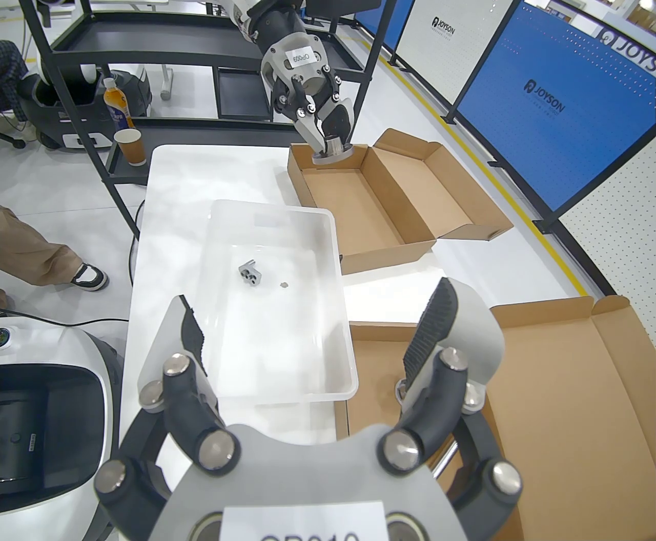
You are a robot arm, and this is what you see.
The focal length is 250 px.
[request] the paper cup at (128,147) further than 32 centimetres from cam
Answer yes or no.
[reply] yes
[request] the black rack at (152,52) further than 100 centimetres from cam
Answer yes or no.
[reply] no
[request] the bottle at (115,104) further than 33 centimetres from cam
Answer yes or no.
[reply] yes
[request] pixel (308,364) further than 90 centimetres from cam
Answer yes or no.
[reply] no
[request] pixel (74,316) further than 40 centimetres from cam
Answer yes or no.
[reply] yes
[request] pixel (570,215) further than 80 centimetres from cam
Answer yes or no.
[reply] yes
